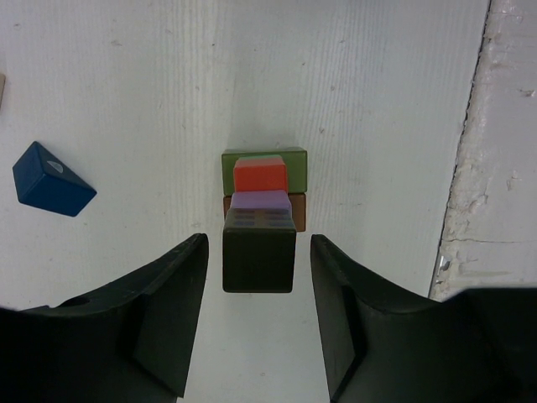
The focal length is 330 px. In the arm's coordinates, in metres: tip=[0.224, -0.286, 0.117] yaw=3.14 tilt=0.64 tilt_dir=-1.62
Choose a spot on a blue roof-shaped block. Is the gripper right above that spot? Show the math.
Blue roof-shaped block: at (52, 179)
Where the gripper would land: (255, 258)
Gap right in the image ~ -0.141 m
Gap up in the image ~ 0.024 m
Image right, in the arm's axes = (cos(yaw), sin(yaw)) = (cos(3.14), sin(3.14)) = (-1.000, 0.002)
Image up, in the arm's axes = (-sin(yaw), cos(yaw)) = (-0.002, -1.000)
Move = gap right * image right + gap up * image up = -0.141 * (-1.000, 0.002) + 0.024 * (-0.002, -1.000) = (0.141, -0.024) m
Goal = tip + move = (0.224, -0.286) + (0.141, -0.024) = (0.365, -0.310) m
Length of the move = sqrt(0.141**2 + (-0.024)**2) = 0.143 m
Lined up (within 0.02 m)? 0.143 >= 0.02, so no
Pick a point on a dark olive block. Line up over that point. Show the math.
Dark olive block: at (258, 260)
Where the gripper would land: (255, 258)
Gap right in the image ~ 0.002 m
Gap up in the image ~ 0.002 m
Image right, in the arm's axes = (cos(yaw), sin(yaw)) = (cos(3.14), sin(3.14)) = (-1.000, 0.002)
Image up, in the arm's axes = (-sin(yaw), cos(yaw)) = (-0.002, -1.000)
Move = gap right * image right + gap up * image up = 0.002 * (-1.000, 0.002) + 0.002 * (-0.002, -1.000) = (-0.002, -0.002) m
Goal = tip + move = (0.224, -0.286) + (-0.002, -0.002) = (0.222, -0.288) m
Length of the move = sqrt((-0.002)**2 + (-0.002)**2) = 0.003 m
Already lined up (within 0.02 m)? 0.003 < 0.02, so yes
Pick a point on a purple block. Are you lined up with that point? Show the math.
Purple block: at (260, 200)
Where the gripper would land: (255, 258)
Gap right in the image ~ 0.003 m
Gap up in the image ~ 0.021 m
Image right, in the arm's axes = (cos(yaw), sin(yaw)) = (cos(3.14), sin(3.14)) = (-1.000, 0.002)
Image up, in the arm's axes = (-sin(yaw), cos(yaw)) = (-0.002, -1.000)
Move = gap right * image right + gap up * image up = 0.003 * (-1.000, 0.002) + 0.021 * (-0.002, -1.000) = (-0.003, -0.021) m
Goal = tip + move = (0.224, -0.286) + (-0.003, -0.021) = (0.221, -0.307) m
Length of the move = sqrt((-0.003)**2 + (-0.021)**2) = 0.021 m
Lined up (within 0.02 m)? 0.021 >= 0.02, so no
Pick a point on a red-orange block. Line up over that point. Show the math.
Red-orange block: at (259, 175)
Where the gripper would land: (255, 258)
Gap right in the image ~ 0.003 m
Gap up in the image ~ 0.032 m
Image right, in the arm's axes = (cos(yaw), sin(yaw)) = (cos(3.14), sin(3.14)) = (-1.000, 0.002)
Image up, in the arm's axes = (-sin(yaw), cos(yaw)) = (-0.002, -1.000)
Move = gap right * image right + gap up * image up = 0.003 * (-1.000, 0.002) + 0.032 * (-0.002, -1.000) = (-0.003, -0.032) m
Goal = tip + move = (0.224, -0.286) + (-0.003, -0.032) = (0.221, -0.318) m
Length of the move = sqrt((-0.003)**2 + (-0.032)**2) = 0.032 m
Already lined up (within 0.02 m)? 0.032 >= 0.02, so no
